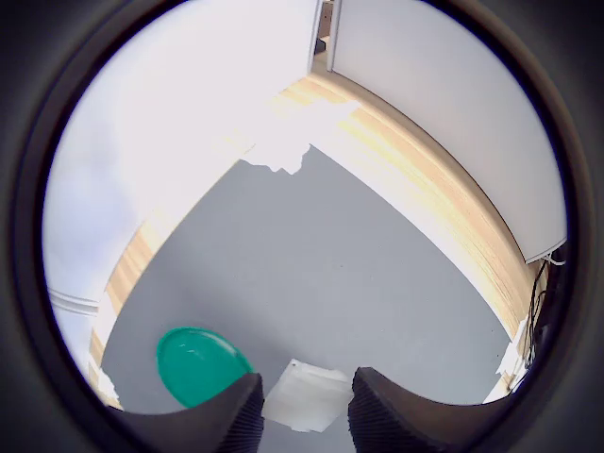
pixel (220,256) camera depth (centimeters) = 18
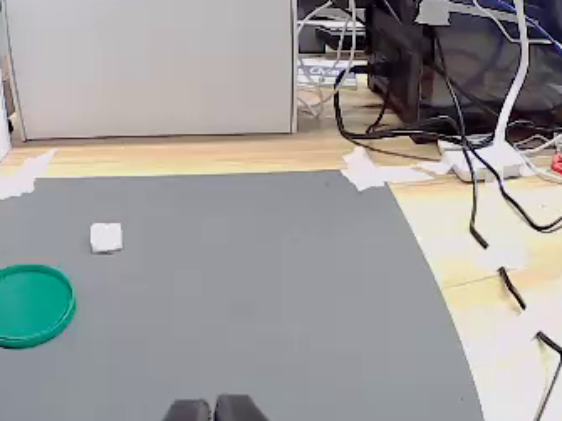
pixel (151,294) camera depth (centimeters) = 32
